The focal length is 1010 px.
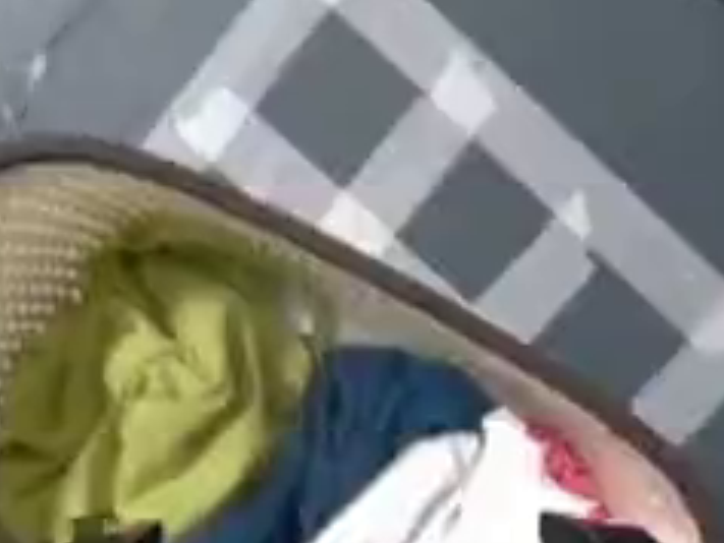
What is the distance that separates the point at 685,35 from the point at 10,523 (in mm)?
501

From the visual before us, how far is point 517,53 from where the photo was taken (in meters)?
0.63

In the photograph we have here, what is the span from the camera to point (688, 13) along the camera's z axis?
2.055ft

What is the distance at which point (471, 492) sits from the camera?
0.56 metres

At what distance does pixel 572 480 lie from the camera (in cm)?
54.6

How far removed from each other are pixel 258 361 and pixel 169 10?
234 mm

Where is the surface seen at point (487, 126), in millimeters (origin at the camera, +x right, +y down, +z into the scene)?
(77, -90, 635)

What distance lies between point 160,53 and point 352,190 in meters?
0.15

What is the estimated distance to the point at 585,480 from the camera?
0.55 meters

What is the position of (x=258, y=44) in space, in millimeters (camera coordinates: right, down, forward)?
(-66, -142, 635)

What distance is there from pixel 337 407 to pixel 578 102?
24.0cm

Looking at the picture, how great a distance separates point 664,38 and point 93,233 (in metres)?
0.36

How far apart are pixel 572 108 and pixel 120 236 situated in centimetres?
28.6

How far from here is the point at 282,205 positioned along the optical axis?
64.3 cm

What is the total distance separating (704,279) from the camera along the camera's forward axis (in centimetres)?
63.7

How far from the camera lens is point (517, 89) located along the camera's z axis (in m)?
0.63

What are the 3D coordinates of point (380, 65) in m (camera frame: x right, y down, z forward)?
(0.011, -0.128, 0.634)

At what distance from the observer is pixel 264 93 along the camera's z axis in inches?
25.10
